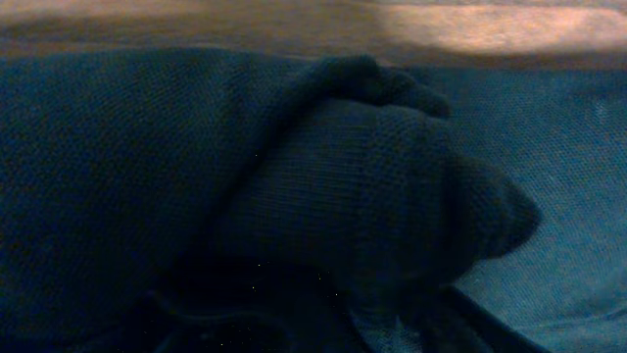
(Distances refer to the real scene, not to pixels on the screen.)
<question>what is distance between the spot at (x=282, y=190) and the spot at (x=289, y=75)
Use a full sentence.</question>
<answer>The distance of the spot at (x=282, y=190) from the spot at (x=289, y=75) is about 2.4 cm.</answer>
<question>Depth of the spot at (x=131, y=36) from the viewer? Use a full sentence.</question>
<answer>Seen from the camera, the spot at (x=131, y=36) lies at a depth of 9.4 cm.</answer>
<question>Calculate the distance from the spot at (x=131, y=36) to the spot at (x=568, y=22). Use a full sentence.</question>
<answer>The straight-line distance between the spot at (x=131, y=36) and the spot at (x=568, y=22) is 14.5 cm.</answer>
